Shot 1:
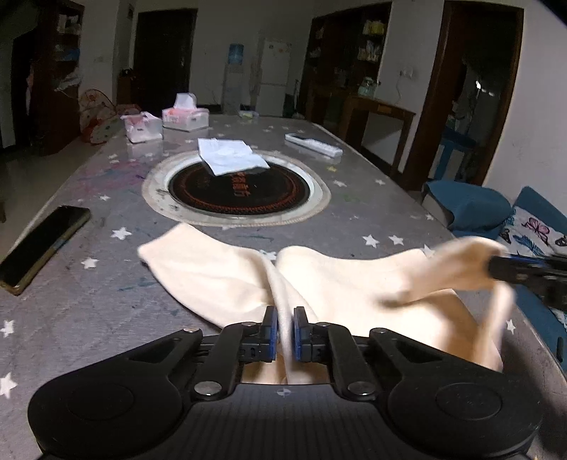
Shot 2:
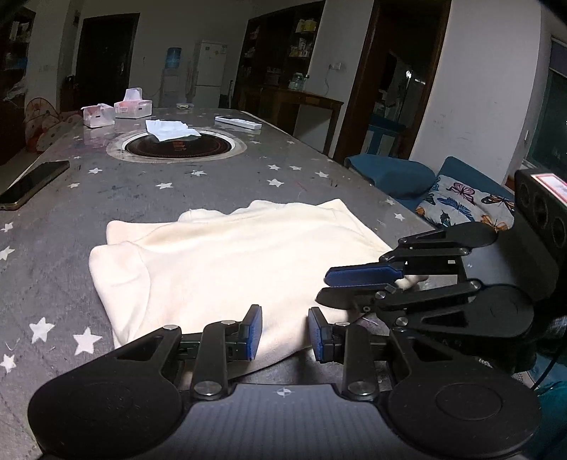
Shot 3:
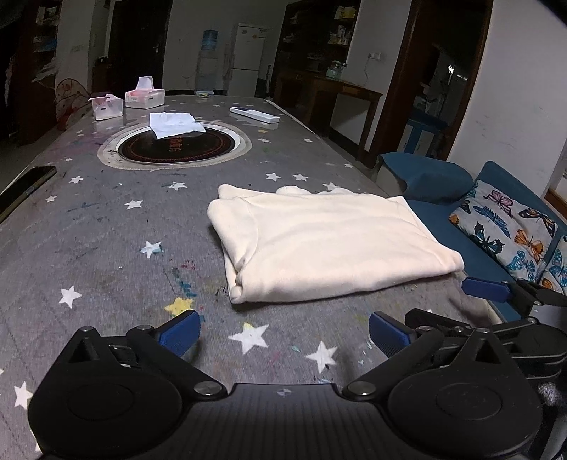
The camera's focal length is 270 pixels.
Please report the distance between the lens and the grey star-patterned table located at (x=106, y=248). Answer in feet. Approximately 0.7 feet
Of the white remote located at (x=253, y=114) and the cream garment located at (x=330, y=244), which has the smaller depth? The cream garment
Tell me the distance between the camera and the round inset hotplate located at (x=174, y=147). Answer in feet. Approximately 1.4 feet
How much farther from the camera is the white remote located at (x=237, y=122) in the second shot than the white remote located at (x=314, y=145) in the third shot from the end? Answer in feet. 0.4 feet
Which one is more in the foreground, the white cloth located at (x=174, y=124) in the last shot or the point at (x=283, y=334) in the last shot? The point at (x=283, y=334) in the last shot
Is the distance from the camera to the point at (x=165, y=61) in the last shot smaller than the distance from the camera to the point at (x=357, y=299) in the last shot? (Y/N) N
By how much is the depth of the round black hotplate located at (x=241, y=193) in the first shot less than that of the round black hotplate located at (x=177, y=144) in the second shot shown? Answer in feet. 0.3 feet
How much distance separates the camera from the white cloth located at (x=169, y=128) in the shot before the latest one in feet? Approximately 1.9 feet
